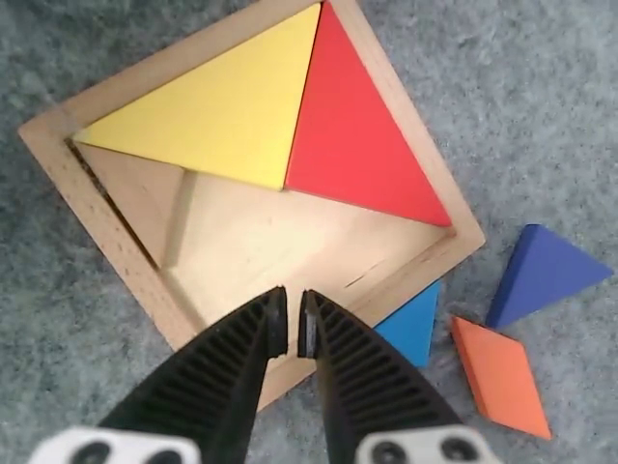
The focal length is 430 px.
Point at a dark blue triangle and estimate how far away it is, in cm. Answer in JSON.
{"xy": [541, 272], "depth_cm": 18.6}
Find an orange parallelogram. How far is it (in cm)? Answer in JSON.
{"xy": [497, 371], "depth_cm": 18.1}
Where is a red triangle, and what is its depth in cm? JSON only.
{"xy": [357, 145], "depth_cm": 16.2}
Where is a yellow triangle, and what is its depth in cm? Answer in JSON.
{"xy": [217, 116], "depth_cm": 15.0}
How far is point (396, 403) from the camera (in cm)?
8.8
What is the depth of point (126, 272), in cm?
14.5
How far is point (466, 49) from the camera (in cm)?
18.5
